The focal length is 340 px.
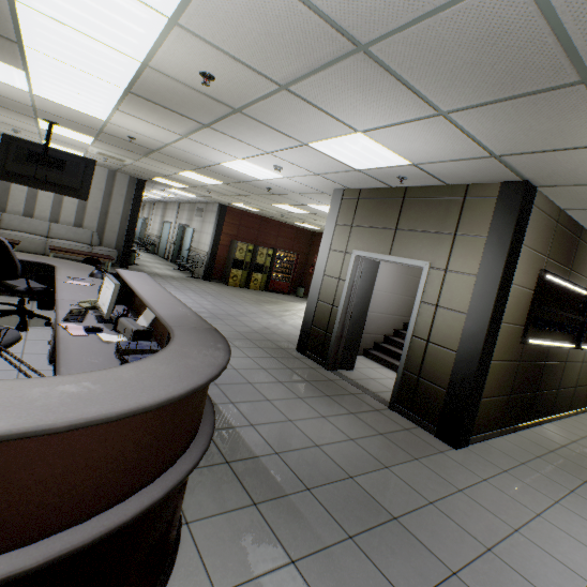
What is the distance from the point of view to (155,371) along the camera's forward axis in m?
1.49

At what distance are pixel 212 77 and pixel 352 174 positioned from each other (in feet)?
8.92

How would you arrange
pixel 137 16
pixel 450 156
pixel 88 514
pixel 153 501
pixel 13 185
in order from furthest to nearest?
pixel 13 185, pixel 450 156, pixel 137 16, pixel 153 501, pixel 88 514

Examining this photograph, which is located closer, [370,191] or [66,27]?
[66,27]

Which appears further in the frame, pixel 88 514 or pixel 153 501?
pixel 153 501

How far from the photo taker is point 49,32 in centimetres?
307

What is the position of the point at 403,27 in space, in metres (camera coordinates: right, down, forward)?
(0.66, -1.60, 1.97)

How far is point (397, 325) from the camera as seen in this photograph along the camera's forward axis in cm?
829

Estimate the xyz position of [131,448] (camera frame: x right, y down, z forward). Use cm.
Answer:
(-59, 56, 130)

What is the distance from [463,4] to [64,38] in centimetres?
342

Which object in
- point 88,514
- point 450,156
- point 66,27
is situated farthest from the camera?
point 450,156

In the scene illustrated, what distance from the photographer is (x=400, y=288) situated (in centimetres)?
804

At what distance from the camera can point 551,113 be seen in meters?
2.44

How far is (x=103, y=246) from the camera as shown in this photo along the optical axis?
11.9 metres

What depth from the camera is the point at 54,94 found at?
4887 millimetres

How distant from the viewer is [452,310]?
14.5ft

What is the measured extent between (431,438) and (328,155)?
3953 millimetres

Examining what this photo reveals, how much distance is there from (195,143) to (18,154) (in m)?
3.49

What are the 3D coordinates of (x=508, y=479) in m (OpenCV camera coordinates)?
(2.34, 2.01, 3.76)

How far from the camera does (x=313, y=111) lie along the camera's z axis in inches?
134

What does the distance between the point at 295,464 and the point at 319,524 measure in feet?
2.21

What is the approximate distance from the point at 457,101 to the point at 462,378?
3.12 m
